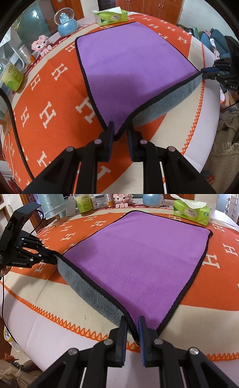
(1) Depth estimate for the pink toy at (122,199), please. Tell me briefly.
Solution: Close to 42.9 cm.
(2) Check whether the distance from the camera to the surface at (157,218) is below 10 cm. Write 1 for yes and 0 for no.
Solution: 0
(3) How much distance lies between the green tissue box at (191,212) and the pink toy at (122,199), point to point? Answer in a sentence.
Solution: The distance is about 33.2 cm.
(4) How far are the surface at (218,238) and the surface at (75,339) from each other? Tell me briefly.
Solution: roughly 42.7 cm
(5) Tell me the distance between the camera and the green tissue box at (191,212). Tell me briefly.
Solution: About 26.0 cm from the camera.
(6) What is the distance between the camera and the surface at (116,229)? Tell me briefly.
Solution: Depth: 30.0 cm.
